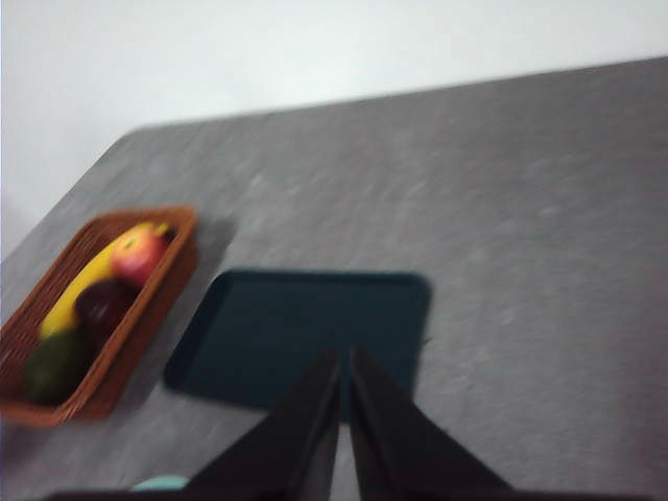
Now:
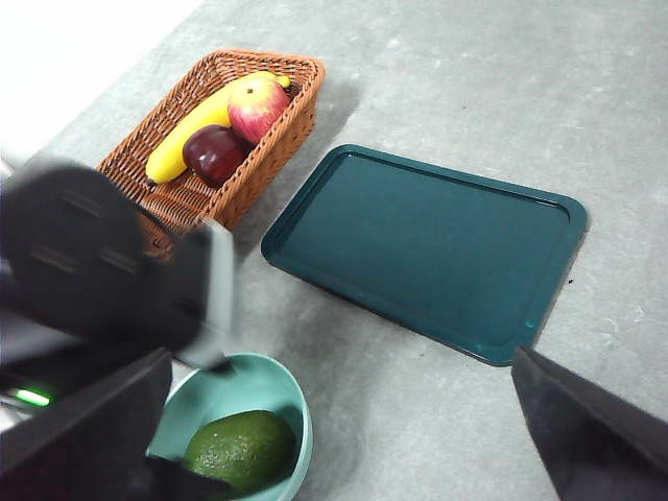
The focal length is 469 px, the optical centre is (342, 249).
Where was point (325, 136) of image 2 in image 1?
[209, 267]
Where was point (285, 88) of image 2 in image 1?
[161, 236]
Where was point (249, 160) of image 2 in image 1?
[136, 304]
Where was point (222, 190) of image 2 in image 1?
[114, 336]
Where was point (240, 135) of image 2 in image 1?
[126, 284]
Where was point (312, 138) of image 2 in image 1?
[198, 272]
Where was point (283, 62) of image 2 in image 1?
[158, 215]
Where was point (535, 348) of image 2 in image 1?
[412, 403]
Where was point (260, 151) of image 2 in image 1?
[144, 295]
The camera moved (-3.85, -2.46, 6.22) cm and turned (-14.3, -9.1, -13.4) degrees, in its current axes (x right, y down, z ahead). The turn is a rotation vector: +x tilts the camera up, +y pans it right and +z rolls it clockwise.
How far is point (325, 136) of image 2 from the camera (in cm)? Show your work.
Match in image 1: (209, 267)
Lens distortion: small
Without the rotation = (209, 267) rotated by (14.3, 9.1, 13.4) degrees = (297, 128)
Parallax in x = 297 − 325 = -28 px
Pixels from centre = 297 − 342 = -45 px
Depth = (focal length × move right − pixels from centre × move ahead) / parallax = (469 × (-3.85) − (-45) × 6.22) / (-28) = (-1805.65 − (-279.9)) / (-28) = -1525.75 / (-28) = 54.5 cm
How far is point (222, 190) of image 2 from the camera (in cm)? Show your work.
Match in image 1: (114, 336)
Lens distortion: small
Without the rotation = (114, 336) rotated by (14.3, 9.1, 13.4) degrees = (201, 174)
Parallax in x = 201 − 222 = -21 px
Pixels from centre = 201 − 342 = -141 px
Depth = (focal length × move right − pixels from centre × move ahead) / parallax = (469 × (-3.85) − (-141) × 6.22) / (-21) = (-1805.65 − (-877.02)) / (-21) = -928.63 / (-21) = 44.2 cm
